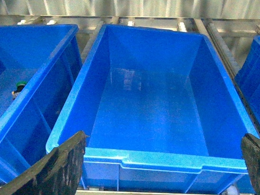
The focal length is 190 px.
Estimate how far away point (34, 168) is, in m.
0.07
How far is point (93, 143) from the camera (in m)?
0.48
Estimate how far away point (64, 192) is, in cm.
8.0
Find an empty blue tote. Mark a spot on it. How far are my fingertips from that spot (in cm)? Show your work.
Where the fingertips would meet: at (160, 136), depth: about 10.2 cm
Empty blue tote: at (149, 157), depth: about 27.7 cm
Ahead = object depth - fingertip depth = 27.7 - 10.2 = 17.5 cm
Right of the fingertips: about -0.1 cm
Down from the fingertips: about 6.9 cm
Total distance = sqrt(ahead^2 + right^2 + down^2) = sqrt(17.5^2 + (-0.1)^2 + 6.9^2) = 18.8 cm
